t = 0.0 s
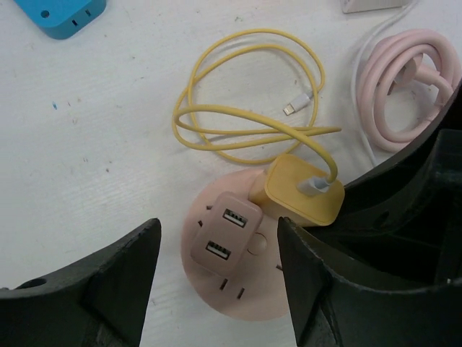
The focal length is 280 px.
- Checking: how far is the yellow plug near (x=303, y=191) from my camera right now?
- 14.2 cm.
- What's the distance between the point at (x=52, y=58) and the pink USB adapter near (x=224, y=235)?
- 19.3 cm.
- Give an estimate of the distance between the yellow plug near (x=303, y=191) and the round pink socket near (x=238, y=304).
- 9.6 cm.
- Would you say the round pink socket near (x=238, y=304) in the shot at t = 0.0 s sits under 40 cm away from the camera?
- Yes.
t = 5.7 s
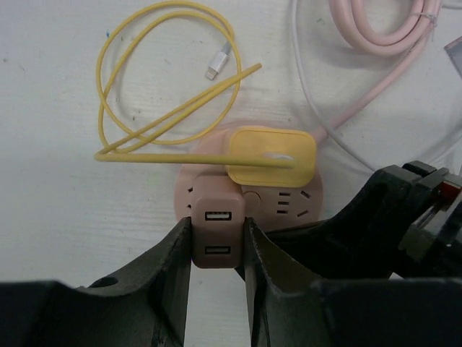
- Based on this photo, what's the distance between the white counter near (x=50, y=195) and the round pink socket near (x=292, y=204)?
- 18.3 cm.
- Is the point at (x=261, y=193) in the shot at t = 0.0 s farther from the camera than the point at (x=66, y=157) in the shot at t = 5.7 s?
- No.
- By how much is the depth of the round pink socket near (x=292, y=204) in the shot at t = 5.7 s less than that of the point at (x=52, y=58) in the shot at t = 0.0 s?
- 3.5 cm.
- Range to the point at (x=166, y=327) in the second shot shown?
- 7.1 cm.
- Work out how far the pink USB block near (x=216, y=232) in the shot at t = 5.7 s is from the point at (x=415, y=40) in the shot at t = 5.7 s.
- 20.8 cm.
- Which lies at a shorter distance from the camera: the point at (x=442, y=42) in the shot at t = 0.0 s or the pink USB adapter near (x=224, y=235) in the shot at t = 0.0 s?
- The pink USB adapter near (x=224, y=235) in the shot at t = 0.0 s.
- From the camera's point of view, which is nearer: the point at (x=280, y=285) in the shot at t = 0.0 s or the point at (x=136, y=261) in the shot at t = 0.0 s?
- The point at (x=136, y=261) in the shot at t = 0.0 s.
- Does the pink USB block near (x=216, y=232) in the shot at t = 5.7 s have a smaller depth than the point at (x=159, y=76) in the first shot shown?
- Yes.
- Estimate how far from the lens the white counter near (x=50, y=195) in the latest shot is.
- 21.6 cm.
